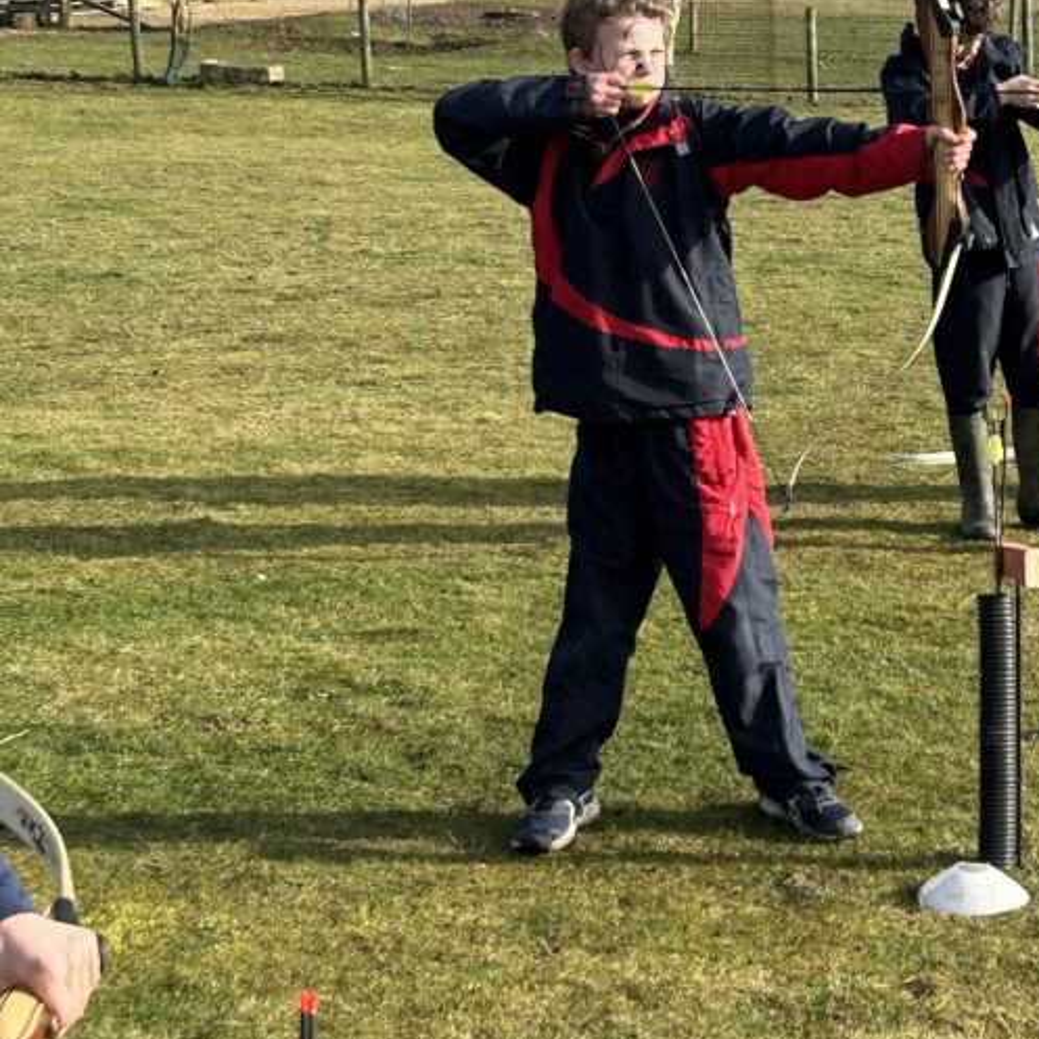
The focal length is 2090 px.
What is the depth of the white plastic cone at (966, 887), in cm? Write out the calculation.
Opposite edges: (916, 901), (1029, 895)
True span ~ 23.8 cm
Apparent span = sqrt((1029 - 916)**2 + (901 - 895)**2) = 113 px
Distance = focal length * true span / apparent span = 2090 * 23.8 / 113 = 440.2 cm
